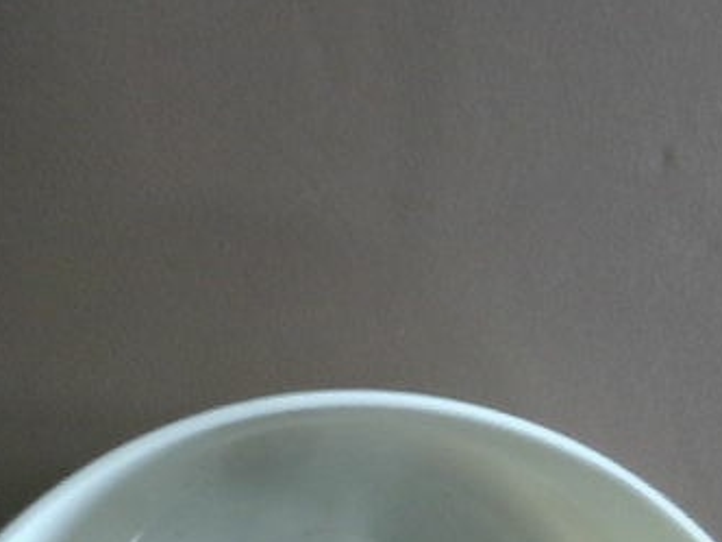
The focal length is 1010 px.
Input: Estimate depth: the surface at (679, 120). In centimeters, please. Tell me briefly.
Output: Close to 17.4 cm.
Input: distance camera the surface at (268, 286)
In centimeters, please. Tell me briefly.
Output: Roughly 17.0 cm.
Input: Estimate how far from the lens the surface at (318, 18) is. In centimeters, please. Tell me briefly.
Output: Roughly 16.9 cm from the viewpoint.
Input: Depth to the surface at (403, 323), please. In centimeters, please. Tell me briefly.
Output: I'd say 17.2 cm.
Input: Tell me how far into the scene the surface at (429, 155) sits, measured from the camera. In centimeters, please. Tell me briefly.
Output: Looks like 17.1 cm.
